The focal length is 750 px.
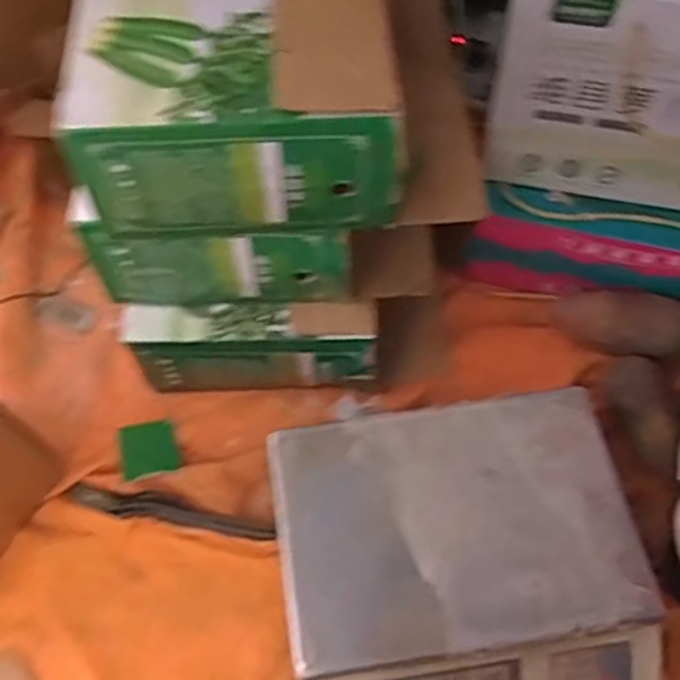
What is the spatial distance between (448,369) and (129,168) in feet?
1.54

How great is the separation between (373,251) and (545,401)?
1.008 ft

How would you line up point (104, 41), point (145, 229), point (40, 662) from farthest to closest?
point (40, 662), point (145, 229), point (104, 41)

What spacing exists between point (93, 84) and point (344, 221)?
23.4 cm

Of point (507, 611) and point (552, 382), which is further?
point (552, 382)

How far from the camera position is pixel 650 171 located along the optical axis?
2.699 feet

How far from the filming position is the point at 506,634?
0.69m

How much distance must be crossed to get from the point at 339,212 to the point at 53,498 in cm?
47.2

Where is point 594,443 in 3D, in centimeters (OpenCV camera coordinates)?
(26.0, 10.4, 78.1)

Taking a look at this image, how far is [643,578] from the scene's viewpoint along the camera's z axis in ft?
2.36

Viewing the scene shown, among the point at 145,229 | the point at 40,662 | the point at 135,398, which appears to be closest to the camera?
the point at 145,229

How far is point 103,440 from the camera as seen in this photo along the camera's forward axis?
872 millimetres

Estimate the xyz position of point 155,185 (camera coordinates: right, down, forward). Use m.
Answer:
(-0.151, -0.127, 0.606)

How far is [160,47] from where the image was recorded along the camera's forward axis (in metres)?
0.58

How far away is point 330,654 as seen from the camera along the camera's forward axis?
672mm

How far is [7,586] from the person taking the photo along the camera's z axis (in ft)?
2.61

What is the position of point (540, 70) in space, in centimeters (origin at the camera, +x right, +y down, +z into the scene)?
(20.1, -27.1, 74.1)

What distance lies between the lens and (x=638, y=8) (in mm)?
658

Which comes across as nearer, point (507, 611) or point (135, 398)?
point (507, 611)

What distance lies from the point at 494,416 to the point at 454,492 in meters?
0.09

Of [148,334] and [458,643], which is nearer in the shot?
[458,643]

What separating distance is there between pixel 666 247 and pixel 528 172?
17.4cm

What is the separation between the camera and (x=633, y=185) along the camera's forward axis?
2.778ft
